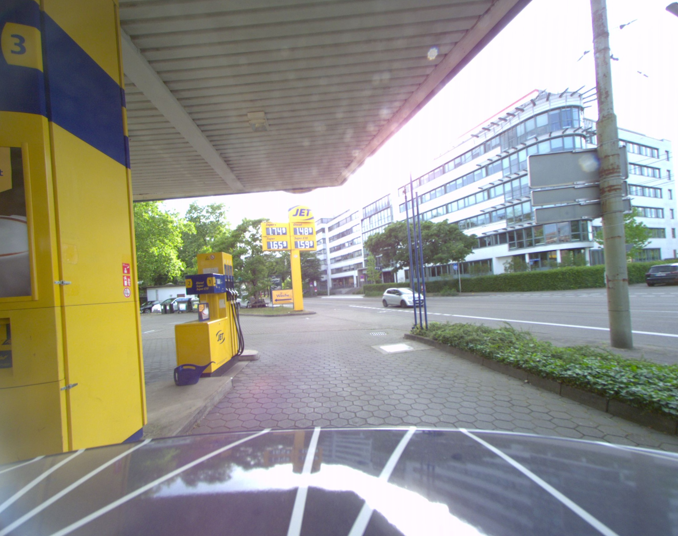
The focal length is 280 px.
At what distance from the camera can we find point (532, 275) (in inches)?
1065

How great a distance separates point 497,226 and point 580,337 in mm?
33344

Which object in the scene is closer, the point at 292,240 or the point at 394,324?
the point at 394,324

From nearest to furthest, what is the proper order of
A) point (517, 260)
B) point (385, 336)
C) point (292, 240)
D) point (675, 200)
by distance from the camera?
point (385, 336) → point (292, 240) → point (517, 260) → point (675, 200)

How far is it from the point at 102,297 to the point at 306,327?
445 inches

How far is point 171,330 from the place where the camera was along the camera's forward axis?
14.4 metres

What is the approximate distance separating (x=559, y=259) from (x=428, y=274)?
61.9ft

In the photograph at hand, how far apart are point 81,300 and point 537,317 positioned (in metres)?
14.8

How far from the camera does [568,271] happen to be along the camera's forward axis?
2545 cm

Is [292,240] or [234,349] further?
[292,240]

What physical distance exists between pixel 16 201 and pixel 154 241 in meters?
38.8

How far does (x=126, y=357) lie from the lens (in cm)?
243

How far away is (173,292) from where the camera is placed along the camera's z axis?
114 feet

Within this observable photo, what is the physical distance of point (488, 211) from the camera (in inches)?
1564

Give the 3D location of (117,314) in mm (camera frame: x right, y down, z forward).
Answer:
(-2029, 427, 2410)

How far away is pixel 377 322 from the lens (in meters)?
14.3

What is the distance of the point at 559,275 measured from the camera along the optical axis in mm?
25822

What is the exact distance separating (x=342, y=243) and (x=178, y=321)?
2357 inches

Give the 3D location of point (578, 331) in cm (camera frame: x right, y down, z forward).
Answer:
(760, 203, 953)

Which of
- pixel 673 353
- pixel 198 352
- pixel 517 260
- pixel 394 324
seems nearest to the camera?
pixel 198 352

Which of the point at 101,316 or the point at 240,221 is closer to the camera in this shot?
the point at 101,316

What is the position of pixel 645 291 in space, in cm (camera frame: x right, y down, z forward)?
(2081, 167, 2091)

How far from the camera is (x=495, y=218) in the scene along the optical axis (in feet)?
129
